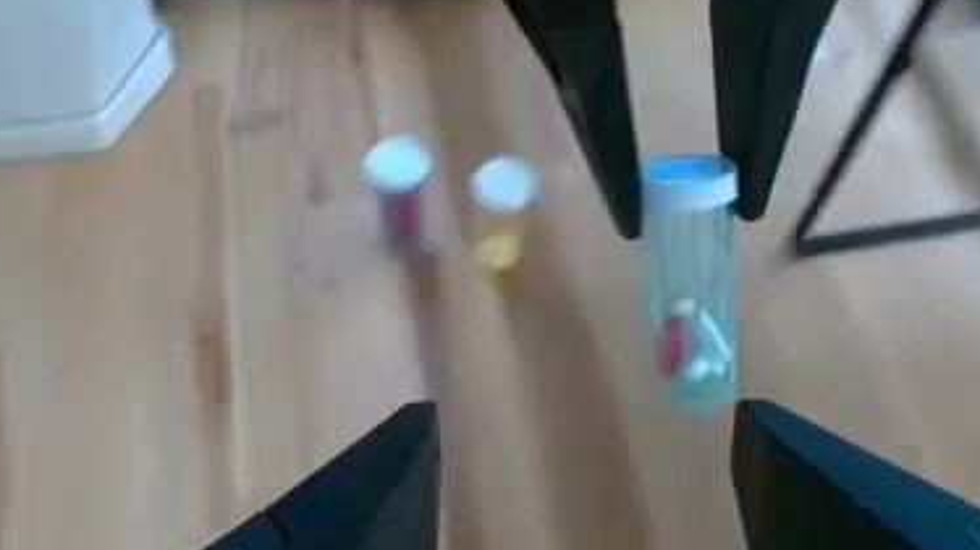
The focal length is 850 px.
L/R of the cap located at x=687, y=179 w.r.t. gripper = Right
remaining stroke from the jaw tips to the cap located at x=687, y=179 = 8.8 cm
wrist frame vert delta from the gripper axis to the cap located at x=687, y=179 = 1.2 cm up
